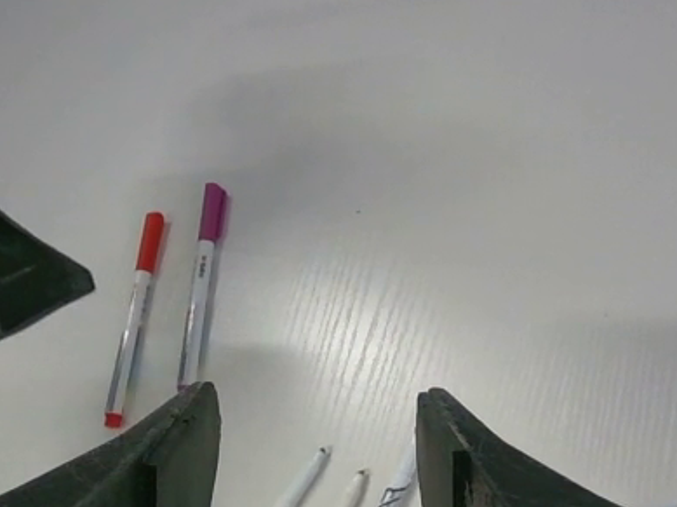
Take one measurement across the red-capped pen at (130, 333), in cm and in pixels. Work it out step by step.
Physical size ≈ 14.0 cm
Opposite edges: (110, 427), (156, 213)
Apparent size = √((156 - 110)² + (427 - 213)²) = 219 px
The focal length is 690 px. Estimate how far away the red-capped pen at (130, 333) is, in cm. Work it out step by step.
Distance = focal length × physical size / apparent size = 690 × 14.0 / 219 = 44.1 cm
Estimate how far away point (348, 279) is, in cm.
37.9
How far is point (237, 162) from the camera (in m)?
0.445
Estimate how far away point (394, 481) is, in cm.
32.1
